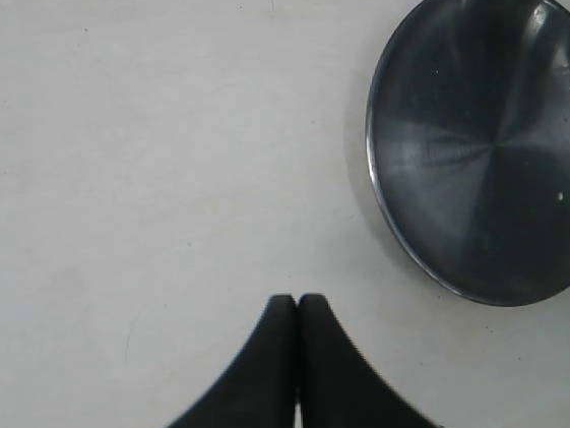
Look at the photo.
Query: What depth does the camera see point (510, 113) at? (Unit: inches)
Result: 12.8
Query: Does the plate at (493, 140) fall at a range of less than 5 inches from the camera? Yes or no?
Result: no
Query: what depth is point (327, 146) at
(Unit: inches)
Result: 11.2
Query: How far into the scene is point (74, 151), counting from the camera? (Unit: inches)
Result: 9.3
